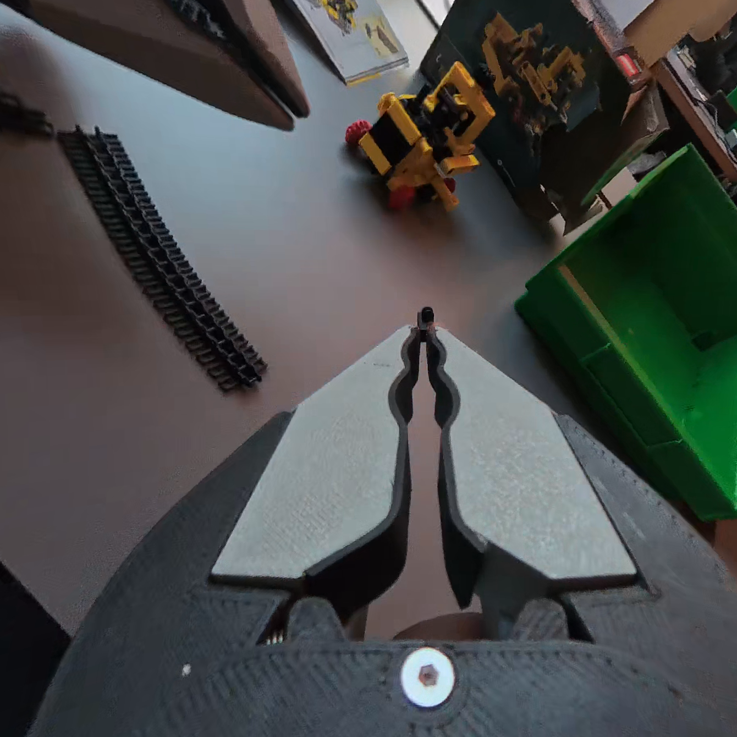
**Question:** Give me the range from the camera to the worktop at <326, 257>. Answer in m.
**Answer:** 0.239 meters

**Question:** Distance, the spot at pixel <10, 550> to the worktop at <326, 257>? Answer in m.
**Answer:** 0.168 meters

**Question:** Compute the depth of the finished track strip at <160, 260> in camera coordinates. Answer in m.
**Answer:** 0.193 meters

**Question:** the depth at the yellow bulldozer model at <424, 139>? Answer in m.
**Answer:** 0.253 meters

